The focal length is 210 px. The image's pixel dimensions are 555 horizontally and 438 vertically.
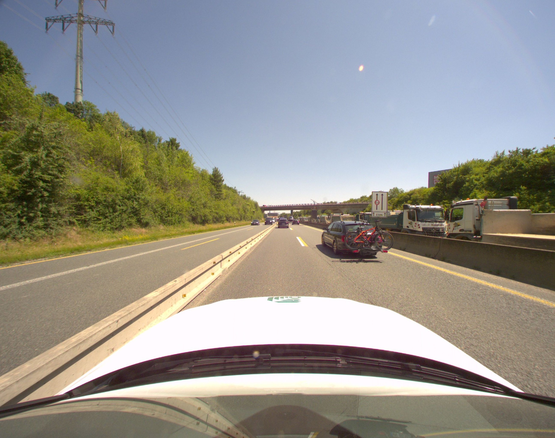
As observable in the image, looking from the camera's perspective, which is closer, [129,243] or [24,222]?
[24,222]

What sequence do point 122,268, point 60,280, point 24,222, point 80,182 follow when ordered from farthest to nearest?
point 80,182 → point 24,222 → point 122,268 → point 60,280

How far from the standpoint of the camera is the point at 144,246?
38.4 feet

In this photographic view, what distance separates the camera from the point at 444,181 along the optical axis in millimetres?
46505

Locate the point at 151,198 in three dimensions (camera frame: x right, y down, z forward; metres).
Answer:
(-12.55, -1.80, 20.05)

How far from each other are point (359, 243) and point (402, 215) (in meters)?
12.9

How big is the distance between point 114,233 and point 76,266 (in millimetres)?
10113

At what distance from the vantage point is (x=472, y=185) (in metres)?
38.3

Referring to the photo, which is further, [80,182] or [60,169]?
[80,182]

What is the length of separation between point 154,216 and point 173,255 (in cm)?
1569

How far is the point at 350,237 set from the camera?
24.1ft

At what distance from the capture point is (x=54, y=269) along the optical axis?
20.8ft

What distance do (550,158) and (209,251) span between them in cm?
4218

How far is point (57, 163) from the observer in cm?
1118

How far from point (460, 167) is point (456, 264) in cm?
5332

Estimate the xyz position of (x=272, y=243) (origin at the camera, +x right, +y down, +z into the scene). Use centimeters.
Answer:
(-56, 159, 1282)

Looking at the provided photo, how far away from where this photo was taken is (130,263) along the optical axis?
24.0ft

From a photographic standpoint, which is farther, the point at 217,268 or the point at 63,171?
the point at 63,171

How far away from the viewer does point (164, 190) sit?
2500cm

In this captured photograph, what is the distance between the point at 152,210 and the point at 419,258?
2359 cm

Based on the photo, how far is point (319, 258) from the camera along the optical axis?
7980 millimetres

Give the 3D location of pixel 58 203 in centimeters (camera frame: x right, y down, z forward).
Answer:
(-1298, -80, 1212)

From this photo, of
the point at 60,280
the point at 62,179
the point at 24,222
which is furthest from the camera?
the point at 62,179
